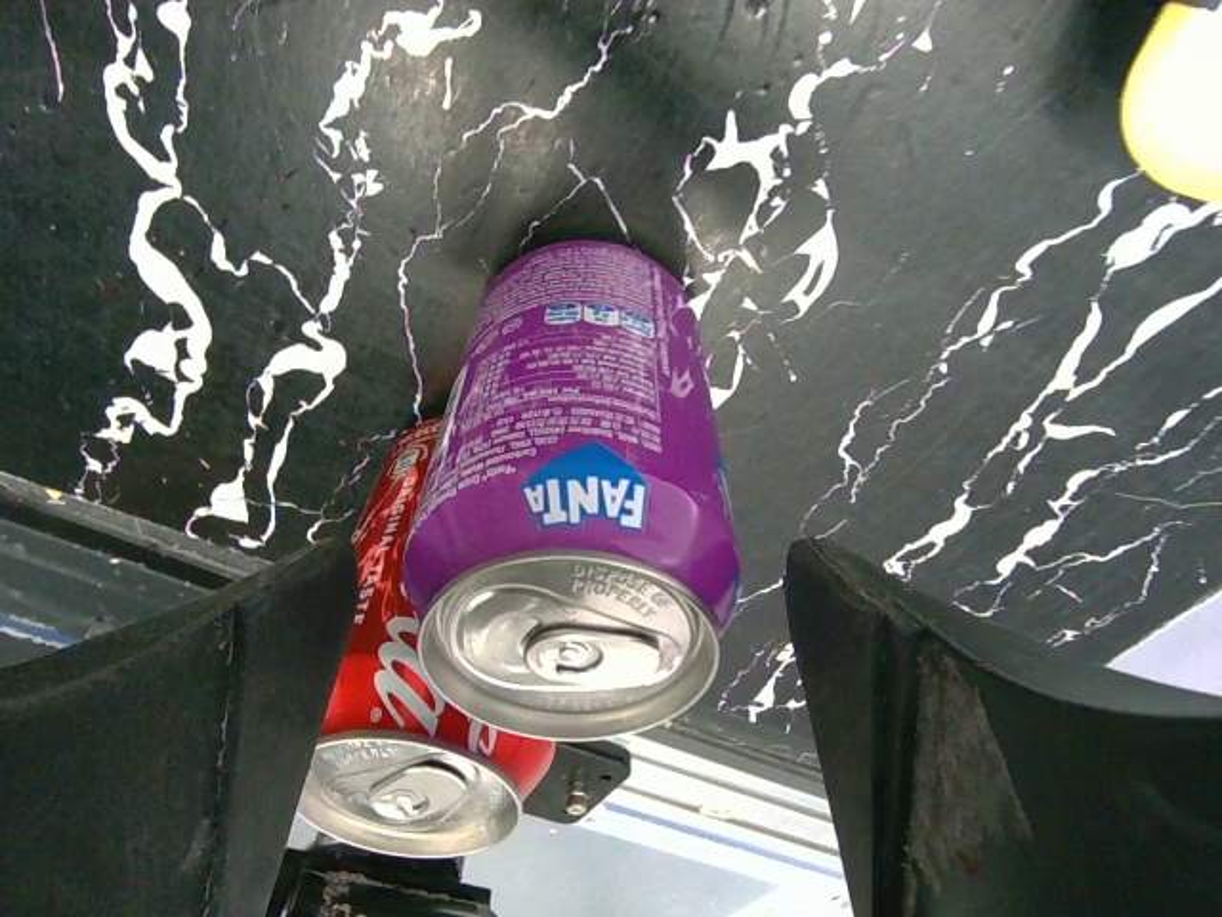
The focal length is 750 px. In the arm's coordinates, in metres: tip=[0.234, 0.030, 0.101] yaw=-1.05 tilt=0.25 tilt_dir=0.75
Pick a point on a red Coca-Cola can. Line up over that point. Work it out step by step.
Red Coca-Cola can: pixel (409, 778)
Where the gripper would land: (571, 550)
Error right in the picture ≈ -0.034 m
Error up in the picture ≈ -0.051 m
Picture right, in the arm's axes = (cos(yaw), sin(yaw)) = (cos(-1.05), sin(-1.05)) = (0.498, -0.867)
Picture up, in the arm's axes = (-sin(yaw), cos(yaw)) = (0.867, 0.498)
Move = error right × picture right + error up × picture up = -0.034 × (0.498, -0.867) + (-0.051) × (0.867, 0.498) = (-0.061, 0.004) m
Target = tip + move = (0.234, 0.030) + (-0.061, 0.004) = (0.173, 0.034) m
Length of the move = √((-0.061)² + 0.004²) = 0.061 m
Lined up before the move (within 0.02 m)? 0.061 ≥ 0.02, so no
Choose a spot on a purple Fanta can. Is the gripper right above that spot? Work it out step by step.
Purple Fanta can: pixel (569, 572)
Where the gripper would land: (571, 550)
Error right in the picture ≈ 0.002 m
Error up in the picture ≈ 0.015 m (as if seen from straight overhead; perspective puts the point's pixel below the landing spot)
Picture right, in the arm's axes = (cos(yaw), sin(yaw)) = (cos(-1.05), sin(-1.05)) = (0.498, -0.867)
Picture up, in the arm's axes = (-sin(yaw), cos(yaw)) = (0.867, 0.498)
Move = error right × picture right + error up × picture up = 0.002 × (0.498, -0.867) + 0.015 × (0.867, 0.498) = (0.014, 0.006) m
Target = tip + move = (0.234, 0.030) + (0.014, 0.006) = (0.248, 0.036) m
Length of the move = √(0.014² + 0.006²) = 0.015 m
Lined up (within 0.02 m)? 0.015 < 0.02, so yes
